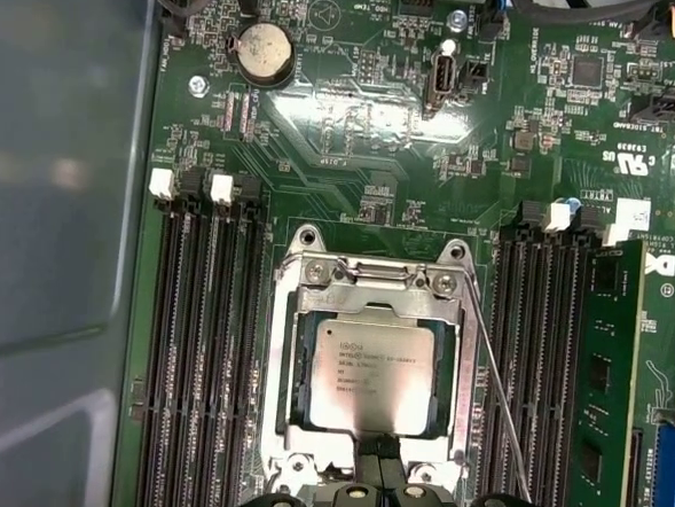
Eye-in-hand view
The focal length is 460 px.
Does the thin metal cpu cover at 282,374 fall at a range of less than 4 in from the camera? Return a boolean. false
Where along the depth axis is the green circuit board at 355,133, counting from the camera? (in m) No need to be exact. about 0.17 m
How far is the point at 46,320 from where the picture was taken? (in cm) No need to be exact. about 12 cm
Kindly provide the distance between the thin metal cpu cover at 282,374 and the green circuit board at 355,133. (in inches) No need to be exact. about 4 in
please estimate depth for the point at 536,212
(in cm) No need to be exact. about 15 cm
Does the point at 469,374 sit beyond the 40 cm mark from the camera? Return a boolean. false
